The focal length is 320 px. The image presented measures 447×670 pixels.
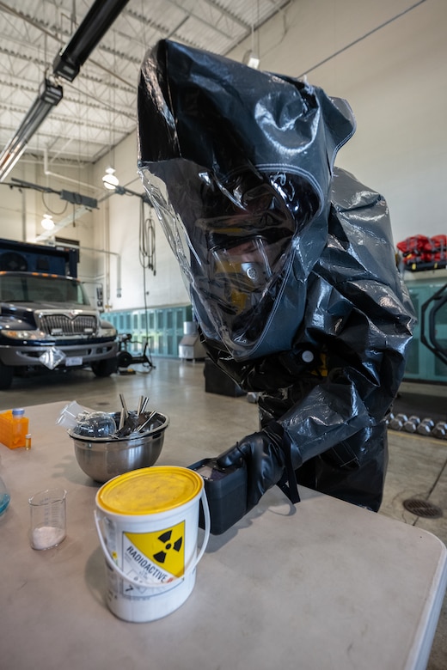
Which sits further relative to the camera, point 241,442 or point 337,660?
point 241,442

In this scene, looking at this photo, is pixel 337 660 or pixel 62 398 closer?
pixel 337 660

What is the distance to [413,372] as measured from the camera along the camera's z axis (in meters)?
4.12

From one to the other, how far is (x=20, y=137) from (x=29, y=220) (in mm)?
5177

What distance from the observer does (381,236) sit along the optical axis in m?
0.95

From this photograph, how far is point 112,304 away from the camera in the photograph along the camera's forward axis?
11188 mm

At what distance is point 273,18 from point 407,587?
795 cm

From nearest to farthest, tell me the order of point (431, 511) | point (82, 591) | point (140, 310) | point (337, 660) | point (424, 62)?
point (337, 660)
point (82, 591)
point (431, 511)
point (424, 62)
point (140, 310)

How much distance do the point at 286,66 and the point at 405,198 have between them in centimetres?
331

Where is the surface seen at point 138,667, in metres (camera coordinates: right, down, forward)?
(-0.09, 0.35, 0.33)

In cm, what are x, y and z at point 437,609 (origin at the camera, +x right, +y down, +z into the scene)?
(30, 38, 44)

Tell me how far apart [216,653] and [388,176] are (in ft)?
17.8

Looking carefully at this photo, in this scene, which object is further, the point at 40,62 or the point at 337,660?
the point at 40,62

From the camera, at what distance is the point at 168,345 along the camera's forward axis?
859cm

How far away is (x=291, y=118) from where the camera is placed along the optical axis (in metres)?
0.58

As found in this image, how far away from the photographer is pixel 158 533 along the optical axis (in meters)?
0.37

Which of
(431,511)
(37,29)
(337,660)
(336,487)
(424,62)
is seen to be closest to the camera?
(337,660)

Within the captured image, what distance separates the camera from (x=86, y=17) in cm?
352

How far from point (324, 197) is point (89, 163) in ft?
43.6

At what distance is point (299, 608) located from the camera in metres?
0.41

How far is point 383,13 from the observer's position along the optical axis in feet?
14.3

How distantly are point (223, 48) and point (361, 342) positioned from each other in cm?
795

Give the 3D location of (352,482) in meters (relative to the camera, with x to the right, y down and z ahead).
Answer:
(0.40, 0.46, 0.99)
